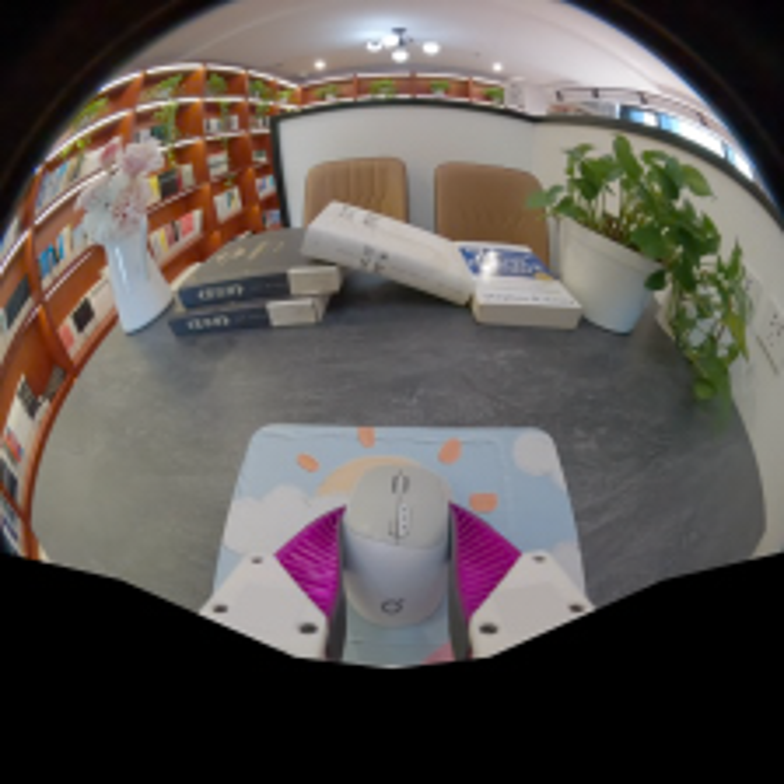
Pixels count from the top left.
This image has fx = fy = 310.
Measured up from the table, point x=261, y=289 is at 4.6 cm.
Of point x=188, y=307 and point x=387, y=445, point x=387, y=445 is lower.
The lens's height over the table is 20.2 cm.
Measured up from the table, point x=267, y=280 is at 5.6 cm.
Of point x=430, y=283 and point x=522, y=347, point x=522, y=347 is lower.
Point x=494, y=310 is 1.9 cm above the table.
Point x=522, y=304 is 2.9 cm above the table.
